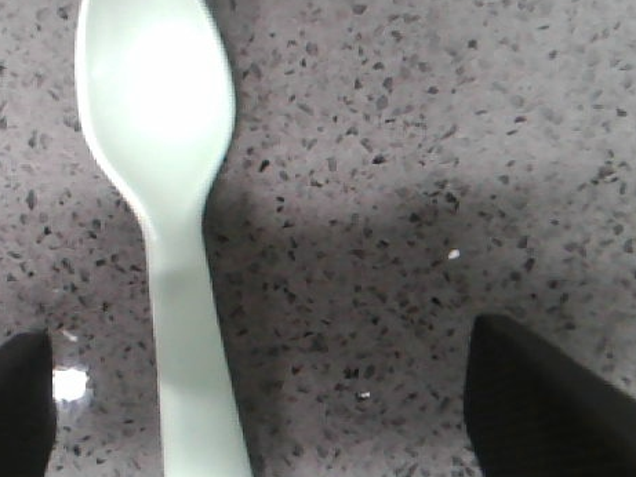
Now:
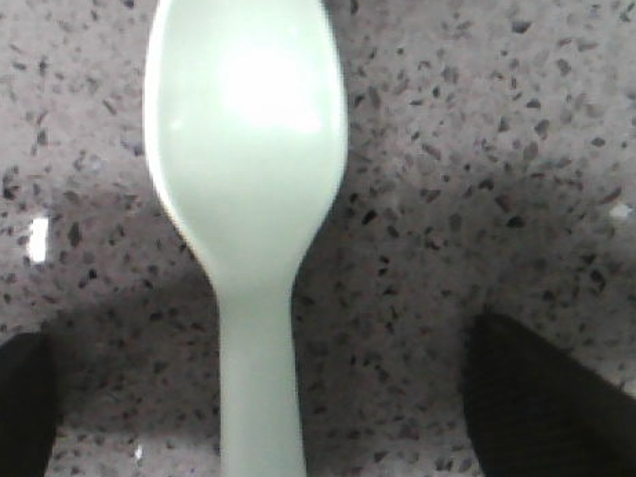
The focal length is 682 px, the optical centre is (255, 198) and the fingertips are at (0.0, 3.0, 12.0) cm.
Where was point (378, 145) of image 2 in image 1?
[265, 108]
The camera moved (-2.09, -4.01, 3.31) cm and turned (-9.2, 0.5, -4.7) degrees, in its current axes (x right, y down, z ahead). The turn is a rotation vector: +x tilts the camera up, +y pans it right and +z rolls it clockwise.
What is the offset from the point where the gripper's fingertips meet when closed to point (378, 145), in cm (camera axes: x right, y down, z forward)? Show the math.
In image 1: (265, 108)
Lens distortion: small
With the camera's turn undone = (265, 108) rotated by (9.2, -0.5, 4.7) degrees = (271, -6)
Disparity in y = -6 - 145 = -151 px
Pixels from centre = -6 - 198 = -204 px
Depth = (focal length * move down - pixels from centre * move ahead) / disparity = (682 * (-4.01) - (-204) * 3.31) / (-151) = (-2734.82 - (-675.24)) / (-151) = -2059.58 / (-151) = 13.6 cm
Right of the camera = (x - centre x) * depth / focal length = (378 - 255) * 13.6 / 682 = 2.5 cm
Down from the camera = (y - centre y) * depth / focal length = (145 - 198) * 13.6 / 682 = -1.1 cm
From the fingertips = (right, down, depth) - fingertips = (2.5, -1.1, 13.6) - (0.0, 3.0, 12.0) = (2.5, -4.1, 1.6) cm
Between the fingers? no
